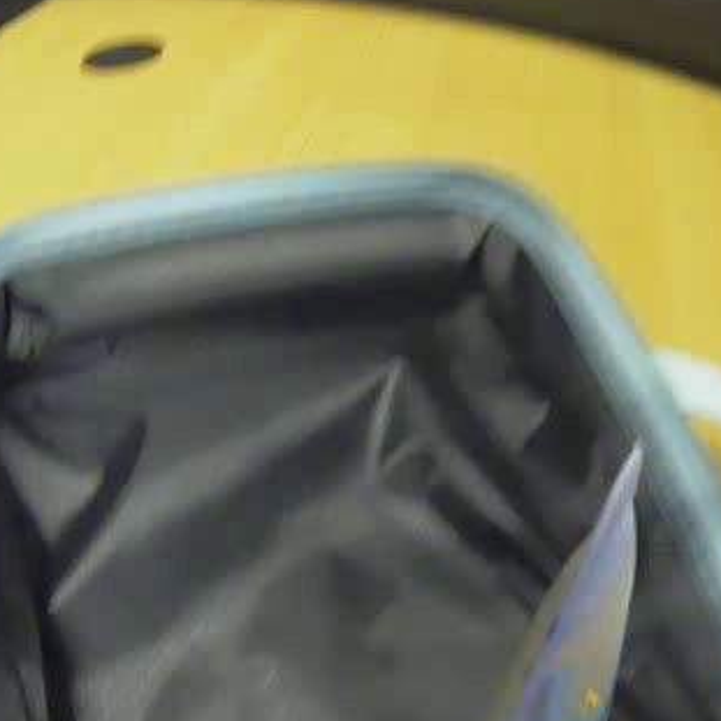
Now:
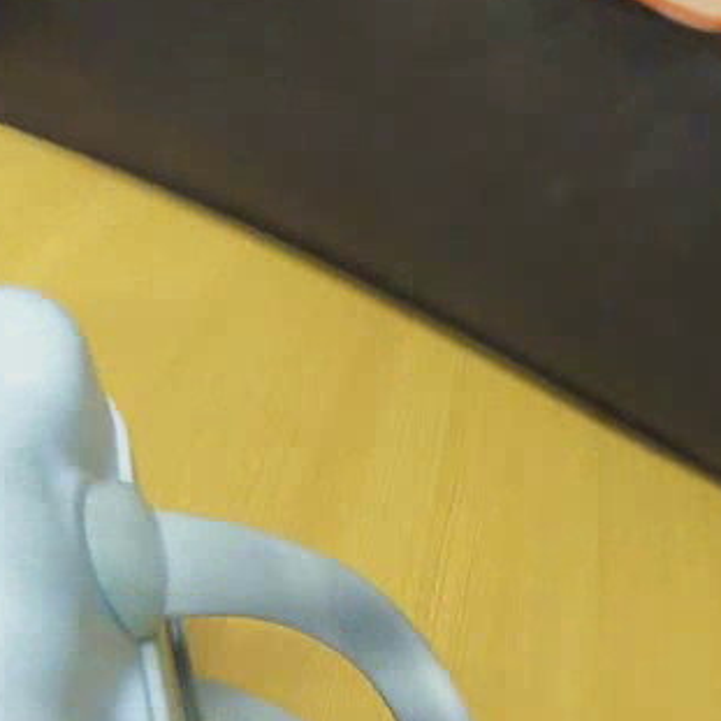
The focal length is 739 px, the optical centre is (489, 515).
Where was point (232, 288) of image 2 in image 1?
[459, 72]
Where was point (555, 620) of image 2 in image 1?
out of view
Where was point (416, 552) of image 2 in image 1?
out of view
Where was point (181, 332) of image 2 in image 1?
[430, 109]
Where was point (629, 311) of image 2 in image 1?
out of view
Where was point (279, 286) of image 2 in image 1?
[502, 66]
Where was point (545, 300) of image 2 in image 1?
out of view
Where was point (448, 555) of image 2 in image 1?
out of view
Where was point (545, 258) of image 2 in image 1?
out of view
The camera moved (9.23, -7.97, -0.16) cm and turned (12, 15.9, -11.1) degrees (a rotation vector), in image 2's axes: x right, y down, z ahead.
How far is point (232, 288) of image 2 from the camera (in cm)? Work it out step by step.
Match in image 1: (459, 72)
Lens distortion: too large to triangulate
Depth by eye: about 47.8 cm
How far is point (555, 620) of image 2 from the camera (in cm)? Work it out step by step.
Match in image 1: out of view, so can't triangulate
Depth by eye: about 46.2 cm
